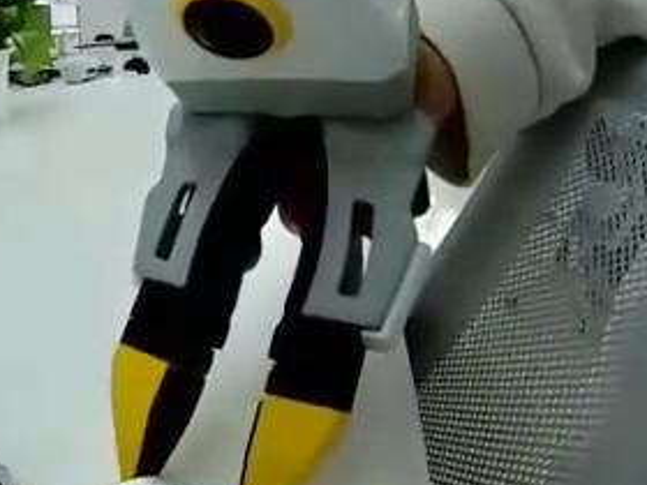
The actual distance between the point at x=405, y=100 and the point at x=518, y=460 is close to 5 inches.
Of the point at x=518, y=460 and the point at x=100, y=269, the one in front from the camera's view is the point at x=518, y=460.
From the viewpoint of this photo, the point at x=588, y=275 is 8 inches away.
